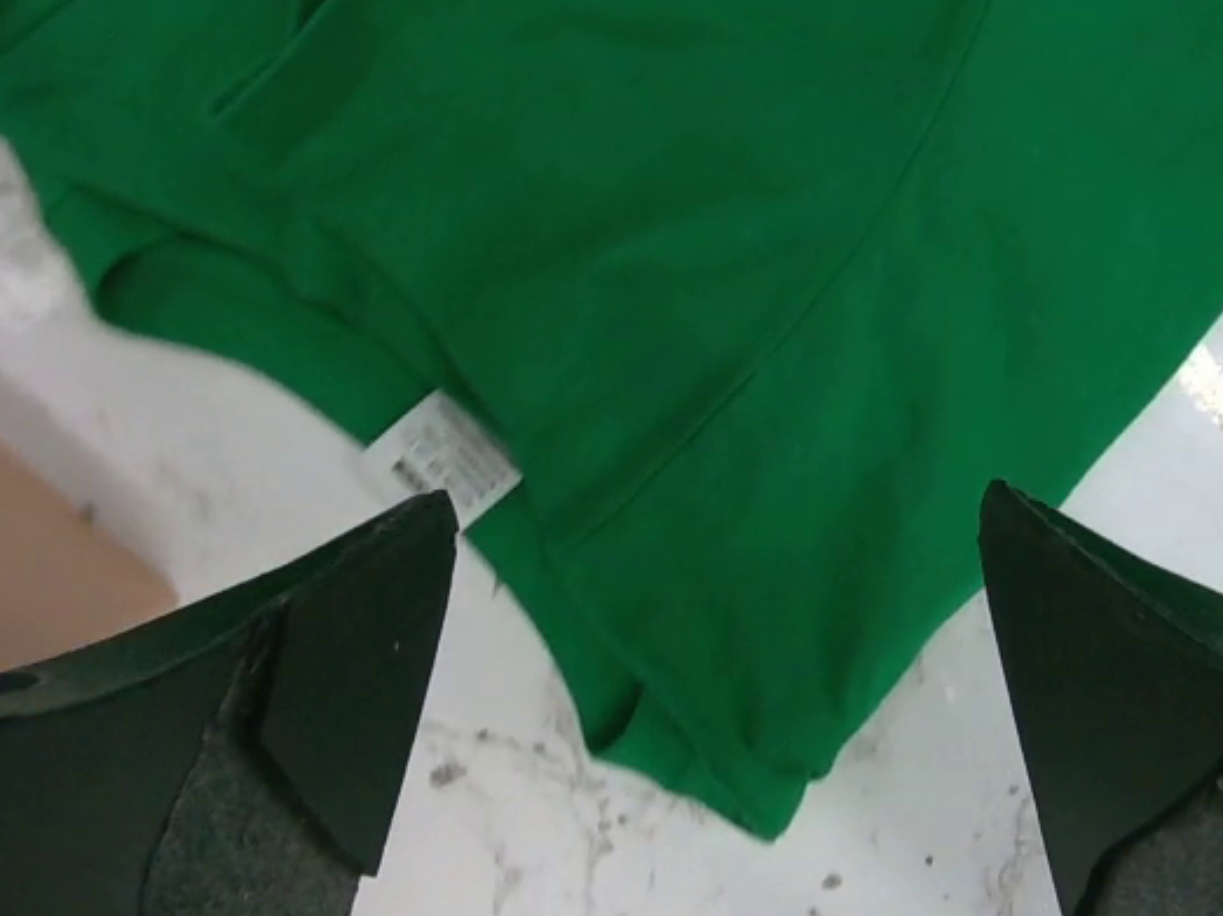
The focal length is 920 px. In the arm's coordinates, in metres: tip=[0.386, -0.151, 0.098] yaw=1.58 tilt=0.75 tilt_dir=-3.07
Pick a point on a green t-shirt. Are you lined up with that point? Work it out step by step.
Green t-shirt: pixel (807, 179)
Where the gripper would land if lowered straight down: (736, 438)
Error right in the image ≈ 0.017 m
Error up in the image ≈ 0.061 m
Image right, in the arm's axes = (cos(yaw), sin(yaw)) = (cos(1.58), sin(1.58)) = (-0.009, 1.000)
Image up, in the arm's axes = (-sin(yaw), cos(yaw)) = (-1.000, -0.009)
Move = error right * image right + error up * image up = 0.017 * (-0.009, 1.000) + 0.061 * (-1.000, -0.009) = (-0.061, 0.016) m
Goal = tip + move = (0.386, -0.151) + (-0.061, 0.016) = (0.325, -0.135) m
Distance to move = sqrt((-0.061)^2 + 0.016^2) = 0.063 m
Lined up (within 0.02 m)? 0.063 >= 0.02, so no
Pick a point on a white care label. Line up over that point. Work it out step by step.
White care label: pixel (436, 448)
Where the gripper would land if lowered straight down: (736, 438)
Error right in the image ≈ -0.073 m
Error up in the image ≈ -0.002 m
Image right, in the arm's axes = (cos(yaw), sin(yaw)) = (cos(1.58), sin(1.58)) = (-0.009, 1.000)
Image up, in the arm's axes = (-sin(yaw), cos(yaw)) = (-1.000, -0.009)
Move = error right * image right + error up * image up = -0.073 * (-0.009, 1.000) + (-0.002) * (-1.000, -0.009) = (0.003, -0.073) m
Goal = tip + move = (0.386, -0.151) + (0.003, -0.073) = (0.389, -0.224) m
Distance to move = sqrt(0.003^2 + (-0.073)^2) = 0.073 m
Lined up already (within 0.02 m)? 0.073 >= 0.02, so no
